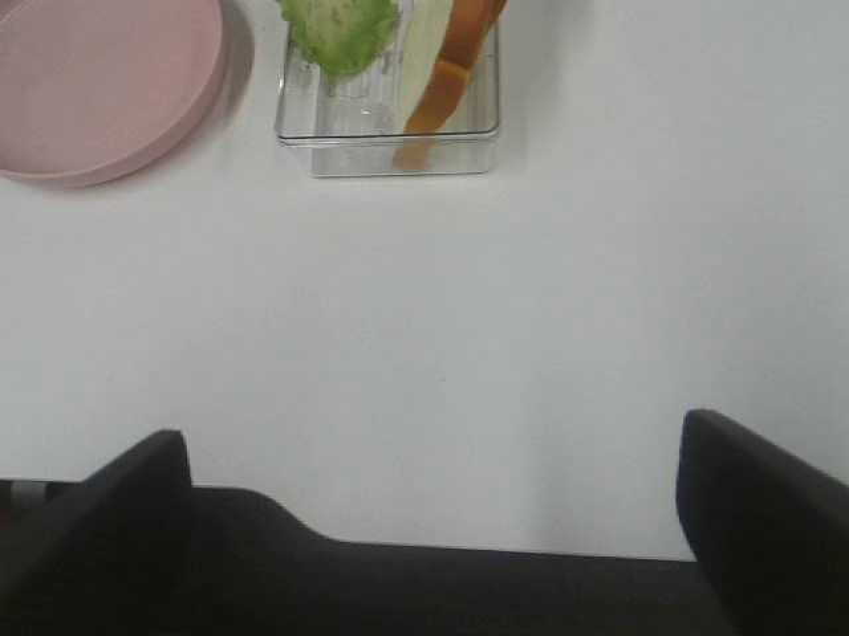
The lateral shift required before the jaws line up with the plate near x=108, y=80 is 20.8 centimeters to the left.
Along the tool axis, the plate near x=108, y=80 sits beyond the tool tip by 38.2 centimeters.
